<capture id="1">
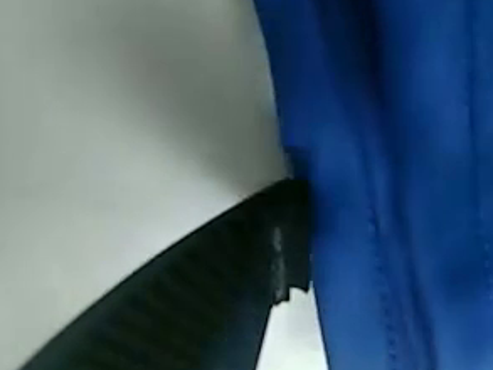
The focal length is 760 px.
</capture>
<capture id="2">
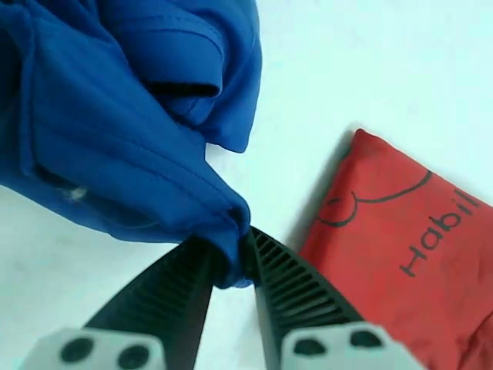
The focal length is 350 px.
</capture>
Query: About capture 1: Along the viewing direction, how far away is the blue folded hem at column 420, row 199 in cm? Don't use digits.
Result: Eleven centimetres.
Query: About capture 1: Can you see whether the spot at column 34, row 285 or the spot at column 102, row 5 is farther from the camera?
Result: The spot at column 34, row 285.
